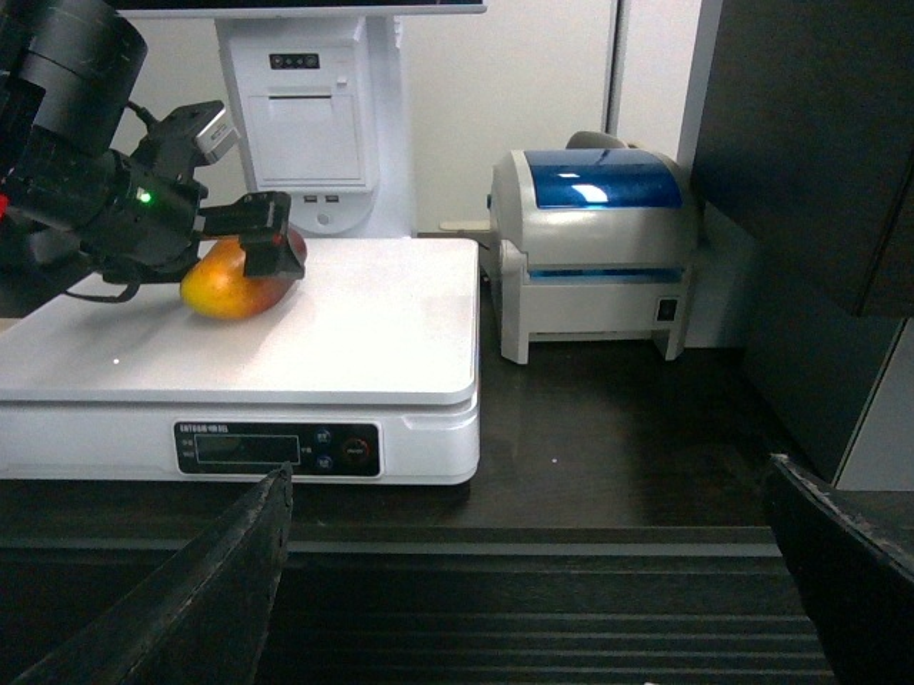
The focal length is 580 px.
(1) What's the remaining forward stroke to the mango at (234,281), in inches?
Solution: 12.0
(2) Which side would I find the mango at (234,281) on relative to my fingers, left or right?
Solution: left
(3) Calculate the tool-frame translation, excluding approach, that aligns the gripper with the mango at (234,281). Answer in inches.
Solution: 7.1 to the left, 3.6 down
